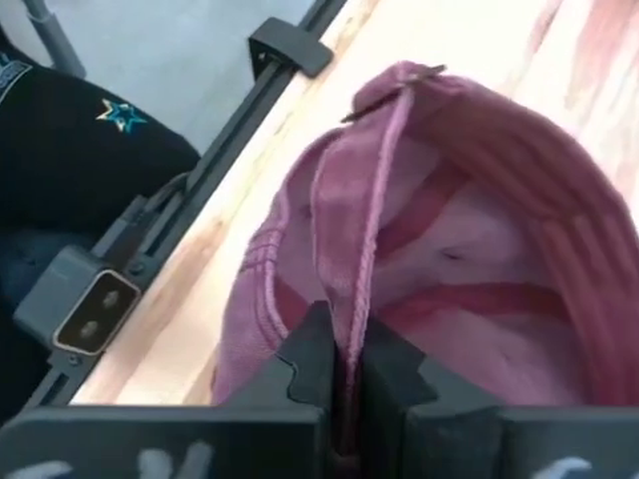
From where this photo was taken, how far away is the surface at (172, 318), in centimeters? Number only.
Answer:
24.4
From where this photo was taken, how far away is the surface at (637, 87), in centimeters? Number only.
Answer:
30.5
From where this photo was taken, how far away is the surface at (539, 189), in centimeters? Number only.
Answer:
15.8
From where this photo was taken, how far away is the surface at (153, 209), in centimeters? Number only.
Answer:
24.5
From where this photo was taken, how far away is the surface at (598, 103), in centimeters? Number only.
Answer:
30.0
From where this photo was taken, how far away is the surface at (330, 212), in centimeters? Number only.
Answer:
10.3
